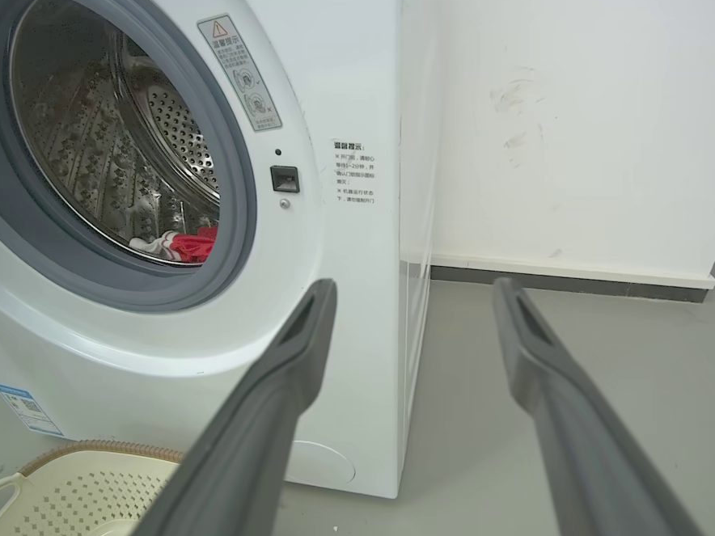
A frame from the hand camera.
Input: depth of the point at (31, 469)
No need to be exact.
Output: 492 mm.
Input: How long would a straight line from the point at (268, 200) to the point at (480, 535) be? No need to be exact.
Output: 513 mm.
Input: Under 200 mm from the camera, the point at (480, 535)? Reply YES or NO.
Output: NO.
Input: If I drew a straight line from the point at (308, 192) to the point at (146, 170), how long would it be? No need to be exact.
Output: 456 mm.
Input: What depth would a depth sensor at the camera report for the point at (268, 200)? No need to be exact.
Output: 357 mm.
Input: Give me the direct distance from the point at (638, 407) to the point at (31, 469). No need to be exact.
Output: 899 mm.
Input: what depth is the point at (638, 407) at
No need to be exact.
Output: 650 mm.
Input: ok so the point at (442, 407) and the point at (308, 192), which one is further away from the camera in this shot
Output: The point at (442, 407).
